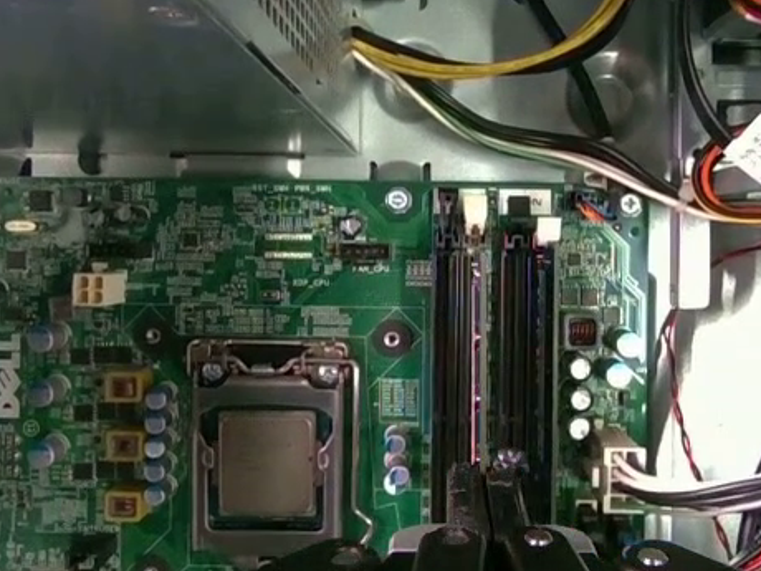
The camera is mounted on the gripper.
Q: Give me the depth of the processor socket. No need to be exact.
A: 200mm.
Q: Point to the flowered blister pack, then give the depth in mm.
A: Not visible.
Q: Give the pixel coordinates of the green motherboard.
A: [96, 260]
